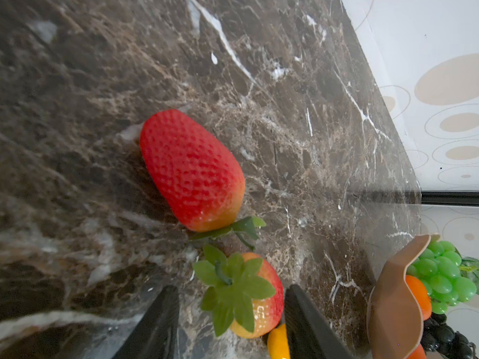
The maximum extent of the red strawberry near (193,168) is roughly 60 mm.
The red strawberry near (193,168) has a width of 37 mm.
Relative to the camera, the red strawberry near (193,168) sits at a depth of 94 mm.
